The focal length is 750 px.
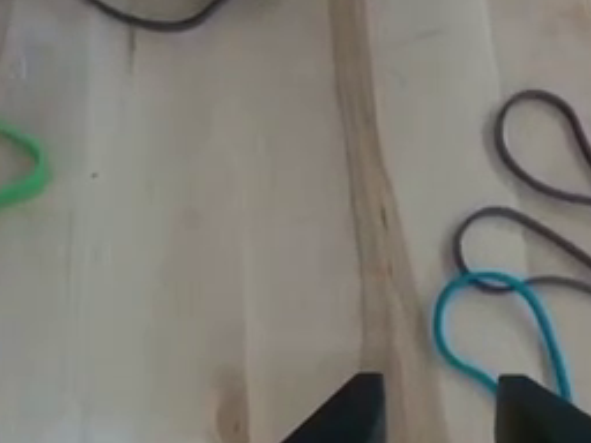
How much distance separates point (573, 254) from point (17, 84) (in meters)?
0.177

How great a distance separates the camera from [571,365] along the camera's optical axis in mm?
220

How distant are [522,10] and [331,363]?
0.146 m

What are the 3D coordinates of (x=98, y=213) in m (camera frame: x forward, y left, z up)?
(0.225, 0.056, 0.002)

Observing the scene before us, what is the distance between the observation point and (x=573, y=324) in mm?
225

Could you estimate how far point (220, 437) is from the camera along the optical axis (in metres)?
0.204

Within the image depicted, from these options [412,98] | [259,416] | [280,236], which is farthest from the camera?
[412,98]

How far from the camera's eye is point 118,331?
21.2cm

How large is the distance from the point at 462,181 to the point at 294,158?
0.054 m

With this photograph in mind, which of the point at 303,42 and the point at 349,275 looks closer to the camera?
the point at 349,275

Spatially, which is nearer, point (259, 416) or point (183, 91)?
point (259, 416)

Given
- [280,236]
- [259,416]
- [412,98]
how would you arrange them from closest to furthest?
1. [259,416]
2. [280,236]
3. [412,98]

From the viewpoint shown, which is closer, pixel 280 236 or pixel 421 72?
pixel 280 236

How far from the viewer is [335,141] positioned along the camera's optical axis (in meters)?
0.241

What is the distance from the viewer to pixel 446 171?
0.789 ft

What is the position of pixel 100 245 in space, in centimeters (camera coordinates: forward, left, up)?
(22.1, 5.4, -0.7)

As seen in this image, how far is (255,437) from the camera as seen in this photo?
20.4 cm

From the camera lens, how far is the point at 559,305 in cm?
22.7

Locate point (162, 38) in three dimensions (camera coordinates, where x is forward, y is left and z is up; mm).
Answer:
(248, 41, 57)

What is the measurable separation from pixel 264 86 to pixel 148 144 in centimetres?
4.1

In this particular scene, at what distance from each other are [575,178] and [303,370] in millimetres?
112

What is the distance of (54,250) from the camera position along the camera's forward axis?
0.719 feet
